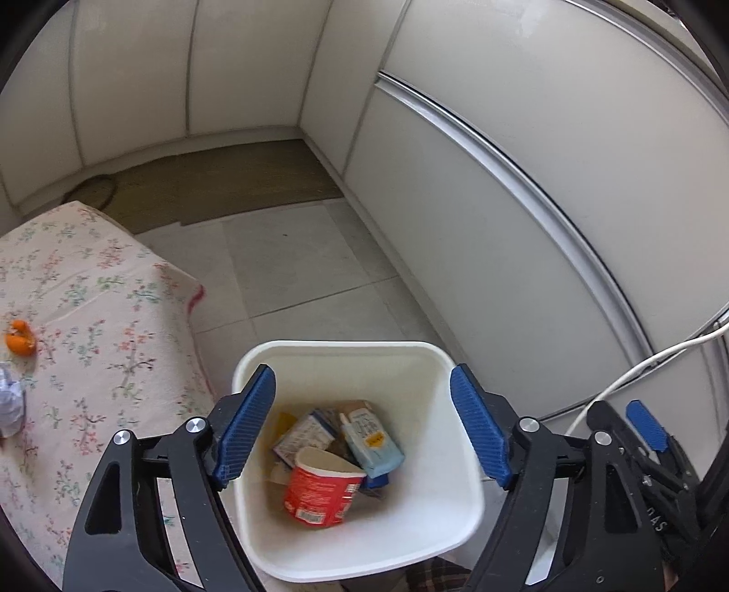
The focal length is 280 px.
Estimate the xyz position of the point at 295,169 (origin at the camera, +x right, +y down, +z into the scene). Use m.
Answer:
(-0.228, -0.424, 0.839)

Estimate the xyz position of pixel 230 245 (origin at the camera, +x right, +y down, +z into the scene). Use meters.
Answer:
(-0.318, -0.126, 0.610)

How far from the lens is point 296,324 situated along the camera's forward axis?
0.555m

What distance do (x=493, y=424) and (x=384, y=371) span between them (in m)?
0.241

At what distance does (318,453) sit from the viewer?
0.346 meters

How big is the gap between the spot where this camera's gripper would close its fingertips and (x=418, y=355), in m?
0.180

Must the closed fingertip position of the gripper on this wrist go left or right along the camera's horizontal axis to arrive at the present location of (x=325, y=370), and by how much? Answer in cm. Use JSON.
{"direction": "left", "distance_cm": 4.1}

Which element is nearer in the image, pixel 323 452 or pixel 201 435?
pixel 201 435

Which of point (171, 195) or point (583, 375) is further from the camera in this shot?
point (171, 195)

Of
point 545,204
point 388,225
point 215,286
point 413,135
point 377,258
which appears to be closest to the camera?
point 545,204

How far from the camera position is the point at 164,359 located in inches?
8.23

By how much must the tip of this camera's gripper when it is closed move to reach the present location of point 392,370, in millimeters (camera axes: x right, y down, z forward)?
(33, 48, 181)

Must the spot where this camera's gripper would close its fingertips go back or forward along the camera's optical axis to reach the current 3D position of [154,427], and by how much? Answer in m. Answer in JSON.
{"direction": "forward", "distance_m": 0.039}

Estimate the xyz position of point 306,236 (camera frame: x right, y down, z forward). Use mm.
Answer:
(-147, -157, 693)

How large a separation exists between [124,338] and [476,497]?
38.1cm

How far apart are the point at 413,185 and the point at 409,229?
94 millimetres

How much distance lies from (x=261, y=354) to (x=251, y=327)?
310 millimetres

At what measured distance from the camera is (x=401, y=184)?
543 mm

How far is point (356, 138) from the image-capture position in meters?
0.619

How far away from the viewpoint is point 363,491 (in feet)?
1.247

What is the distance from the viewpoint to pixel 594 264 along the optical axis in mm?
262

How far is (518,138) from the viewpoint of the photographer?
11.93 inches

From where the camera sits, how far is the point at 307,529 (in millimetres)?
264

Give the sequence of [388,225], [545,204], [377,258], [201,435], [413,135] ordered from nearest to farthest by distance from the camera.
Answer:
[201,435], [545,204], [413,135], [388,225], [377,258]

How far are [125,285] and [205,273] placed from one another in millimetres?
337

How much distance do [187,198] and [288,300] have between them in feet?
1.483

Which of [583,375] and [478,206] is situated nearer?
[583,375]
